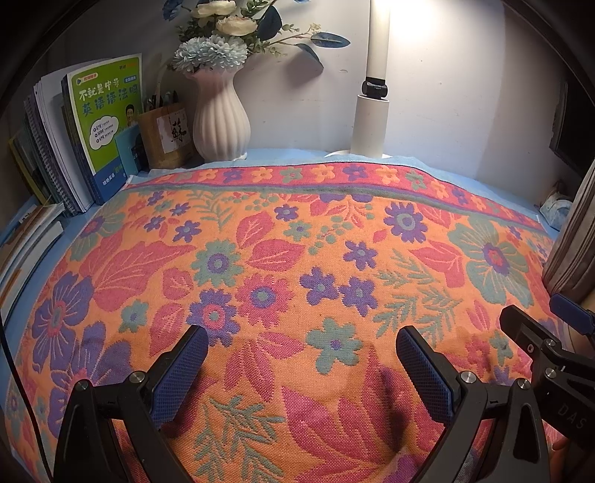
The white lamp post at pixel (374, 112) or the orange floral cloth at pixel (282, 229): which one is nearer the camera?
orange floral cloth
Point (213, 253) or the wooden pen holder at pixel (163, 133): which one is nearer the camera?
point (213, 253)
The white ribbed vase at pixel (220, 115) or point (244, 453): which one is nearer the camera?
point (244, 453)
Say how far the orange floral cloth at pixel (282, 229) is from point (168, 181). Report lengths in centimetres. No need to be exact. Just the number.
20
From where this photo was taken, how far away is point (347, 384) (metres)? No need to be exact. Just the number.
0.11
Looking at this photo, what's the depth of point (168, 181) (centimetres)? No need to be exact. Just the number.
27
